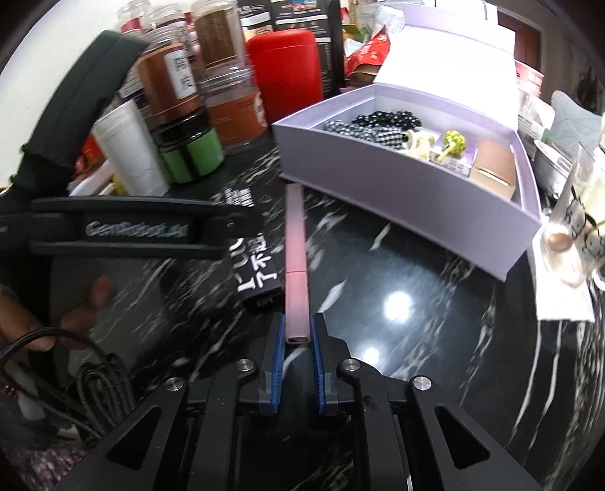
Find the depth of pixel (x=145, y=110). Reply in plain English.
From the viewpoint of this photo, pixel (x=145, y=110) is 0.192 metres away.
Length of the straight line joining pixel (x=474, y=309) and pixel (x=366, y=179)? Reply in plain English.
The 3D distance between pixel (x=474, y=309) and pixel (x=366, y=179) comes to 0.118 metres.
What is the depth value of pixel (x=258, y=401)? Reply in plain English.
The camera is separated from pixel (x=258, y=401) by 0.064 metres.
